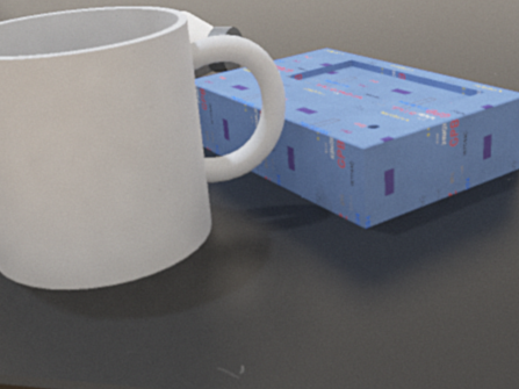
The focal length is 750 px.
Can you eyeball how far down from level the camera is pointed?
Around 23°

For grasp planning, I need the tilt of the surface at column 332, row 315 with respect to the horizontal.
Around 0°

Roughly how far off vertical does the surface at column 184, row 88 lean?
Around 0°

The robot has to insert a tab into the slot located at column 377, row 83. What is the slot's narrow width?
Around 44 millimetres

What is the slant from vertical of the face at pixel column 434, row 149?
Around 0°

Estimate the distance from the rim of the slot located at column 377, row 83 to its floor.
Around 4 millimetres

